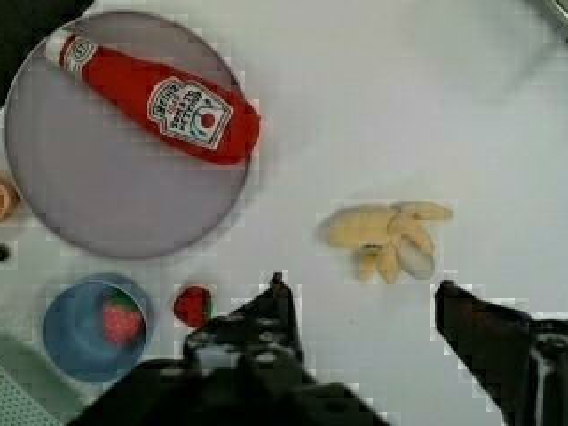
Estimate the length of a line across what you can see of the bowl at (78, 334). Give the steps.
Actual size: about 11.0 cm
Edges: (58, 368), (139, 287)
Apparent size = sqrt((139 - 58)^2 + (368 - 287)^2) = 115 px
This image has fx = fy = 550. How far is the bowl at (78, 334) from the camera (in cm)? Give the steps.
Depth = focal length * actual size / apparent size = 550 * 11.0 / 115 = 52.6 cm
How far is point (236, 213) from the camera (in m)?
0.57
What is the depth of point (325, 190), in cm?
58.0
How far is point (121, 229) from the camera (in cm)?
57.2
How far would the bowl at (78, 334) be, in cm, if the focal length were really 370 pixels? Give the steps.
Depth = focal length * actual size / apparent size = 370 * 11.0 / 115 = 35.4 cm
